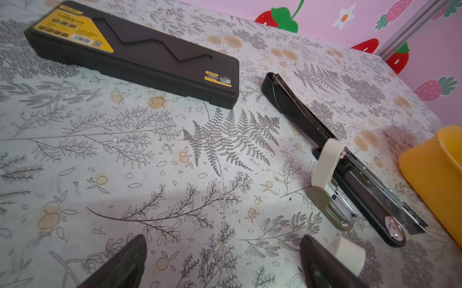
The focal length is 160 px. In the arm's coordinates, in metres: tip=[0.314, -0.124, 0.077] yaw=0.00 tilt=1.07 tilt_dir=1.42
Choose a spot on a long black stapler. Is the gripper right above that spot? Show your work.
Long black stapler: pixel (385, 211)
Spot straight below the gripper: (204, 251)
Gap right in the picture ≈ 0.231 m
Gap up in the picture ≈ 0.042 m
Picture right, in the arm's axes = (cos(yaw), sin(yaw)) = (cos(0.00), sin(0.00)) = (1.000, 0.000)
Picture up, in the arm's axes = (-sin(yaw), cos(yaw)) = (0.000, 1.000)
Move = gap right * picture right + gap up * picture up = 0.231 * (1.000, 0.000) + 0.042 * (0.000, 1.000) = (0.231, 0.042) m
Target = tip + move = (0.314, -0.124) + (0.231, 0.042) = (0.545, -0.082) m
Distance to move = sqrt(0.231^2 + 0.042^2) = 0.235 m
Lined up (within 0.02 m)? 0.235 >= 0.02, so no
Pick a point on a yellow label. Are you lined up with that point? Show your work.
Yellow label: pixel (74, 28)
Spot straight below the gripper: (204, 251)
Gap right in the picture ≈ -0.176 m
Gap up in the picture ≈ 0.215 m
Picture right, in the arm's axes = (cos(yaw), sin(yaw)) = (cos(0.00), sin(0.00)) = (1.000, 0.000)
Picture up, in the arm's axes = (-sin(yaw), cos(yaw)) = (0.000, 1.000)
Move = gap right * picture right + gap up * picture up = -0.176 * (1.000, 0.000) + 0.215 * (0.000, 1.000) = (-0.176, 0.215) m
Target = tip + move = (0.314, -0.124) + (-0.176, 0.215) = (0.138, 0.091) m
Distance to move = sqrt((-0.176)^2 + 0.215^2) = 0.278 m
Lined up (within 0.02 m)? 0.278 >= 0.02, so no
